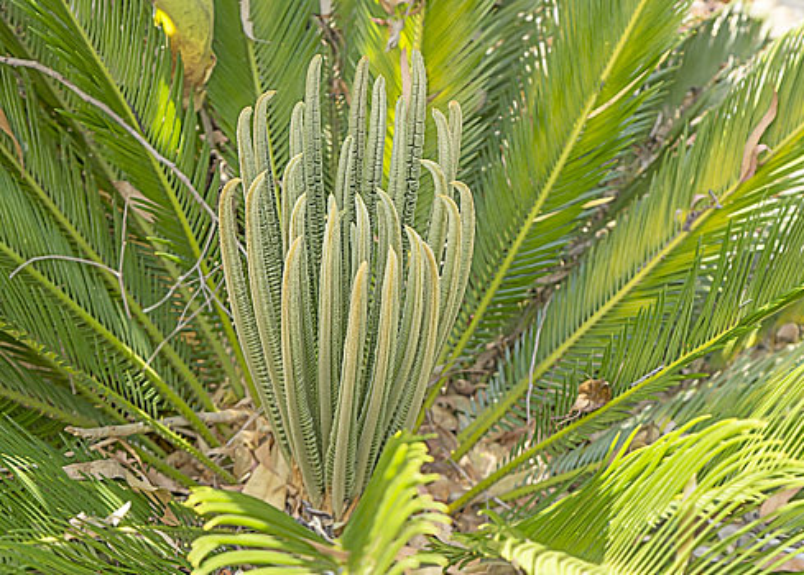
- Is the fallen twig at pixel x=147, y=429 the larger one, or is the cycad crown at pixel x=346, y=276? Use a full sentence.
- Comparing the fallen twig at pixel x=147, y=429 and the cycad crown at pixel x=346, y=276, the one that measures more along its longest axis is the cycad crown.
- Width of the cycad crown at pixel x=346, y=276 greater than 0.1 meters? (Y/N)
- Y
- The brown dry leaf at pixel x=755, y=140: how long? Use a full sentence.
- The estimate for the length of the brown dry leaf at pixel x=755, y=140 is 0.10 meters.
- The brown dry leaf at pixel x=755, y=140 is how far from the camera? Use a full sentence.
- From the lens, the brown dry leaf at pixel x=755, y=140 is about 1.28 meters away.
